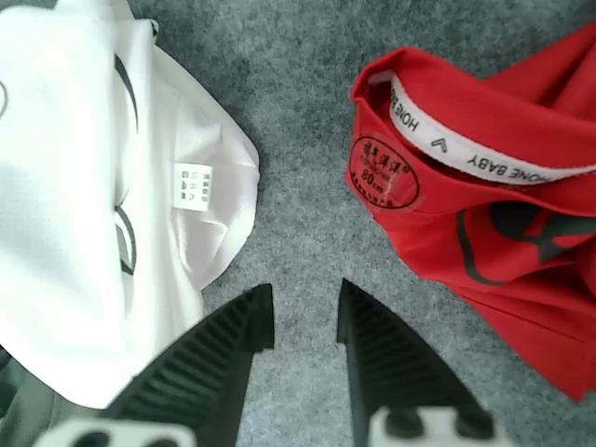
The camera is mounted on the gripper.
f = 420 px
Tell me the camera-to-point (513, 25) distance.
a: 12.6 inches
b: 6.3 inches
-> b: 6.3 inches
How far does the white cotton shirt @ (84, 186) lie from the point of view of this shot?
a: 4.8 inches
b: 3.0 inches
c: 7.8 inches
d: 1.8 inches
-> a: 4.8 inches
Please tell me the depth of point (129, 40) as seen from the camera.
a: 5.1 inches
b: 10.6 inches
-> a: 5.1 inches
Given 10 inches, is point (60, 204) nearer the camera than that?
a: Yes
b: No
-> a: Yes
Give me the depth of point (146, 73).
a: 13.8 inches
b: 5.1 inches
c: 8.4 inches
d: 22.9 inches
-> b: 5.1 inches
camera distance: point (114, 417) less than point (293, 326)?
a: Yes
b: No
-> a: Yes
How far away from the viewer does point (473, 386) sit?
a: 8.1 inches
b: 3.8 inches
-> a: 8.1 inches
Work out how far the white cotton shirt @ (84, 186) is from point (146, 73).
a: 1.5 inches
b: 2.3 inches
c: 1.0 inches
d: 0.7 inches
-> a: 1.5 inches
